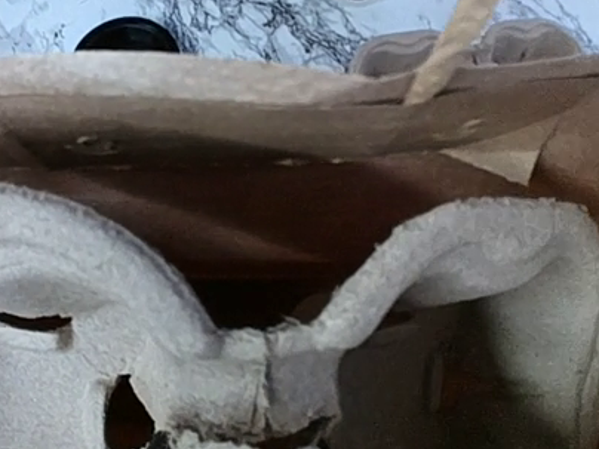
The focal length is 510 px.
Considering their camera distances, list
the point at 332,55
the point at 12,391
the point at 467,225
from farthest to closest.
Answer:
the point at 332,55
the point at 12,391
the point at 467,225

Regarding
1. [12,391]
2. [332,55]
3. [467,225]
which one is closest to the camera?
[467,225]

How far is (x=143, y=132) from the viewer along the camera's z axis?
100 millimetres

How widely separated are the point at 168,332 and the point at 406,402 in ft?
0.289

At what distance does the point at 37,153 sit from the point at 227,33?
1.057 ft

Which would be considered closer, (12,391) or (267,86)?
(267,86)

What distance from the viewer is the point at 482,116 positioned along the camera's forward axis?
0.305 feet

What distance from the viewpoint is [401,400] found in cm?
13.5

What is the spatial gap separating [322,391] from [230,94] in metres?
0.051

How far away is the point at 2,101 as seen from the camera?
0.282 feet

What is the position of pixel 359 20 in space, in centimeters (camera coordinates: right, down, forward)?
(5.4, -17.3, 41.2)

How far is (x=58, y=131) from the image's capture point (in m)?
0.100

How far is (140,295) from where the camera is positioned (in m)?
0.072

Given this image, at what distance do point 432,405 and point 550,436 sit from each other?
1.43 inches

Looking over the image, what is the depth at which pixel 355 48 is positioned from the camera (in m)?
0.406

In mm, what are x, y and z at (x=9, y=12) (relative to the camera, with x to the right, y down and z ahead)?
(-265, -196, 391)

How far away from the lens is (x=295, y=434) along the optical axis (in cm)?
7.8

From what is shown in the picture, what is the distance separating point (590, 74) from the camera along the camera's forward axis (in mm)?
83

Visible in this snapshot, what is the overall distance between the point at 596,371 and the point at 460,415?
4.3cm

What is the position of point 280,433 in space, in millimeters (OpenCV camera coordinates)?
(-2, 33, 77)

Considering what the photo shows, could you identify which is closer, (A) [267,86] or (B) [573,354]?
(A) [267,86]

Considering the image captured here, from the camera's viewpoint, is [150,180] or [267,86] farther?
[150,180]

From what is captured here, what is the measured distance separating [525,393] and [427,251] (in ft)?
0.264
